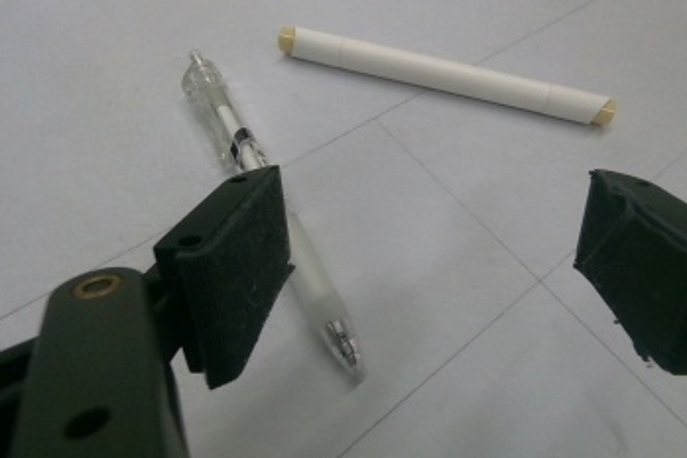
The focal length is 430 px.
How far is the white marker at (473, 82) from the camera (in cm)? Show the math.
Real size ≈ 14.6 cm
Edge pixels: (278, 38), (613, 114)
Apparent size = √((613 − 278)² + (114 − 38)²) = 344 px
Depth = focal length × real size ÷ apparent size = 430 × 14.6 ÷ 344 = 18.2 cm
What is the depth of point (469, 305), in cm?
13.9
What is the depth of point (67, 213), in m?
0.143
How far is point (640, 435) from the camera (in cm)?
12.3
